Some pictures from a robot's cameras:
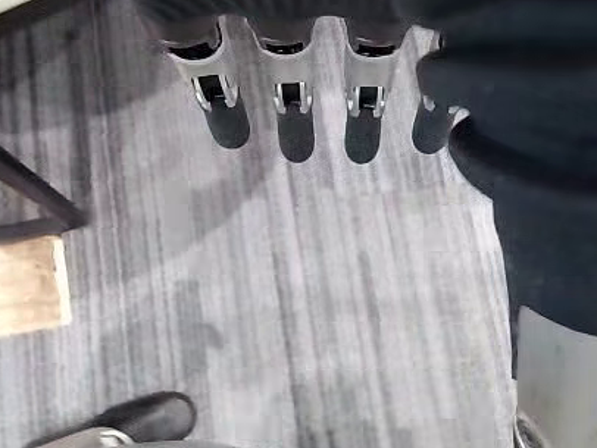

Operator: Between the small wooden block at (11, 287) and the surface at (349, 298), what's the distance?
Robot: I get 39.9 centimeters.
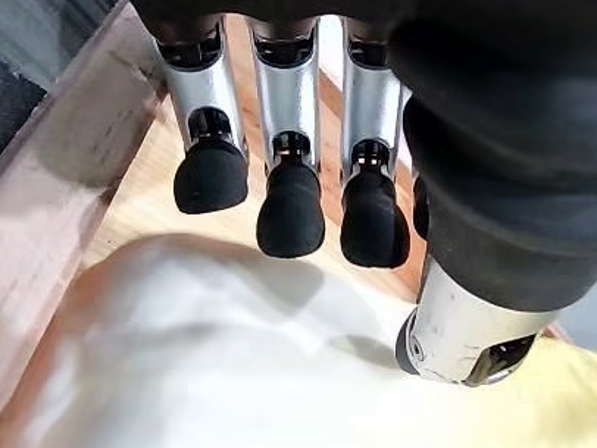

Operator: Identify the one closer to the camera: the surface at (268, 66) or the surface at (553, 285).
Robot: The closer one is the surface at (553, 285).
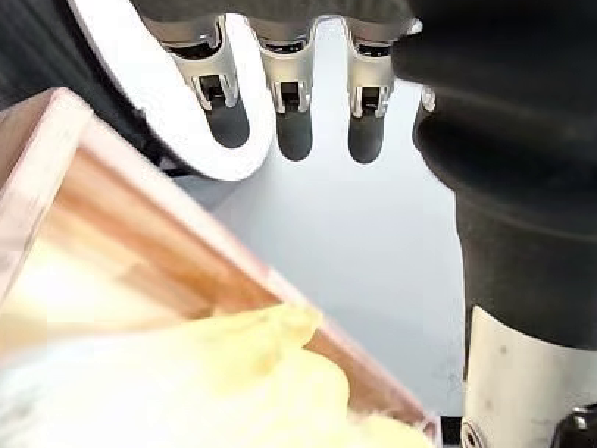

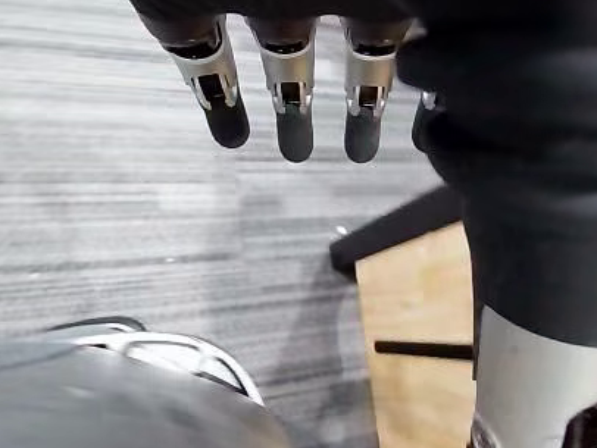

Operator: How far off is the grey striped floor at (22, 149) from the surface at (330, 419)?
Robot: About 54.8 centimeters.
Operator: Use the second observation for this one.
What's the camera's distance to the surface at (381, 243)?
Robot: Roughly 12.6 centimeters from the viewpoint.
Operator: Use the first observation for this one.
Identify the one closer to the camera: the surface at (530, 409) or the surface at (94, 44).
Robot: the surface at (530, 409)
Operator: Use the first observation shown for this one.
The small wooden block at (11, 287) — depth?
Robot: 54.3 centimeters or so.
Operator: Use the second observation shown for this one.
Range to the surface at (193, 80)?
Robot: The depth is 12.4 centimeters.
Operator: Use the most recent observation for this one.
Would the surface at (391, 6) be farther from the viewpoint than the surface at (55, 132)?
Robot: No
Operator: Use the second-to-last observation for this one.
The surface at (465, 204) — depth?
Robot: 7.3 centimeters or so.
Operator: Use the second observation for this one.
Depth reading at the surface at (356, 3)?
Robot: 8.2 centimeters from the camera.
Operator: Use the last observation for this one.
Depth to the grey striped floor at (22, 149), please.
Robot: Close to 61.3 centimeters.
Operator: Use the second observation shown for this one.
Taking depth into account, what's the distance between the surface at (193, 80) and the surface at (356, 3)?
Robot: Approximately 5.7 centimeters.
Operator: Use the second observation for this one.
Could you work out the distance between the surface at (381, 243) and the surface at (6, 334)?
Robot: 9.1 centimeters or so.
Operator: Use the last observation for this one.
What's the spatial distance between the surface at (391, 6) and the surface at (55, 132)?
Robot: Roughly 64.0 centimeters in a straight line.
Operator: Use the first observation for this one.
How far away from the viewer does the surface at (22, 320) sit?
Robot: 53.5 centimeters or so.
